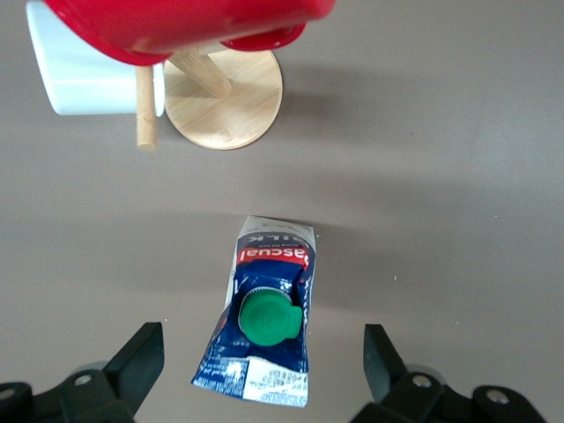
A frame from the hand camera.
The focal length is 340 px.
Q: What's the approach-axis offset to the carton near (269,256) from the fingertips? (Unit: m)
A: Around 0.055 m.
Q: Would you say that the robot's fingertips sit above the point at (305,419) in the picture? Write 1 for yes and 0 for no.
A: 1.
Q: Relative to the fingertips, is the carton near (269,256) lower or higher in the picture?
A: Higher.
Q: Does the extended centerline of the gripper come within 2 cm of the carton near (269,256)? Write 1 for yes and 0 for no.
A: 0
